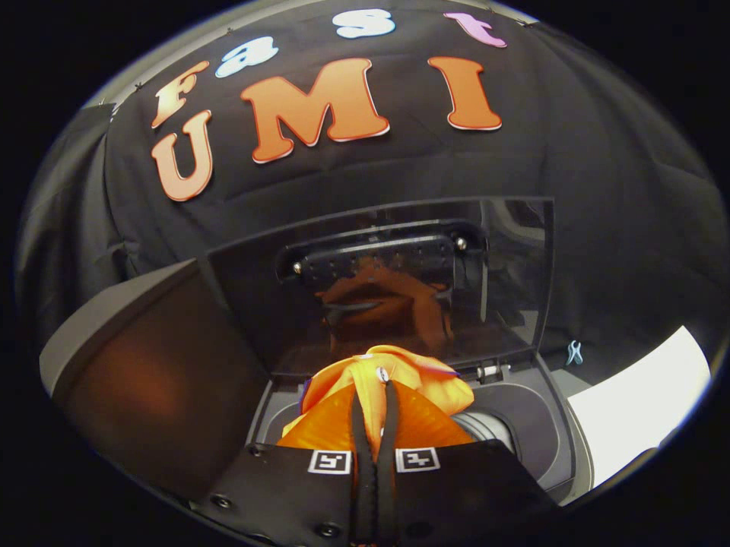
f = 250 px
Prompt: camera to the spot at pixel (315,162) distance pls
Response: Somewhere near 22.7 in.

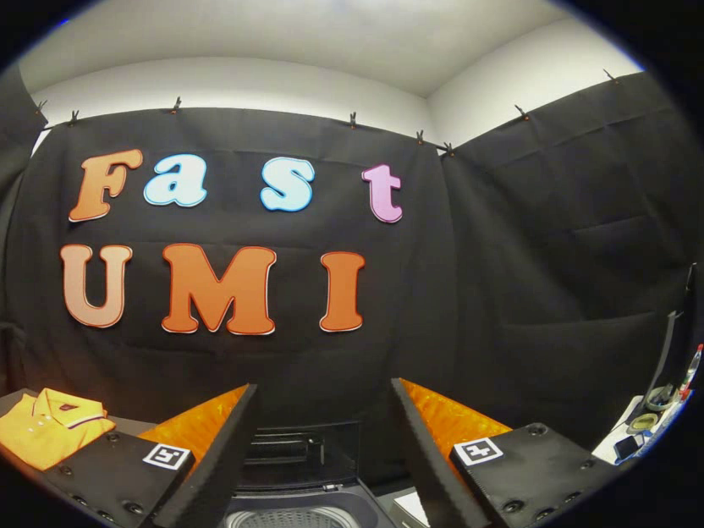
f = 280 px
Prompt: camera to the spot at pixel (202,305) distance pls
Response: Somewhere near 29.9 in.

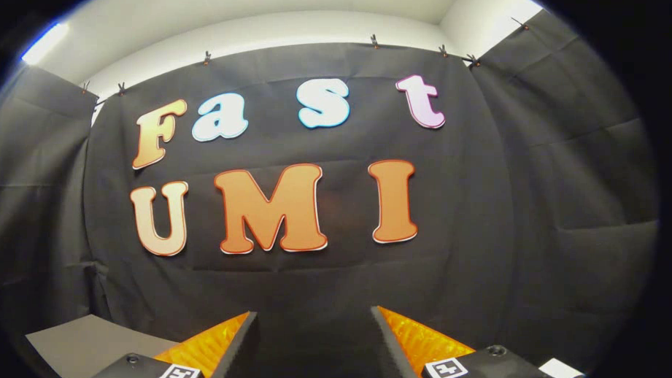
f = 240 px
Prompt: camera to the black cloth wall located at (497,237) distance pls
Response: Somewhere near 31.6 in.

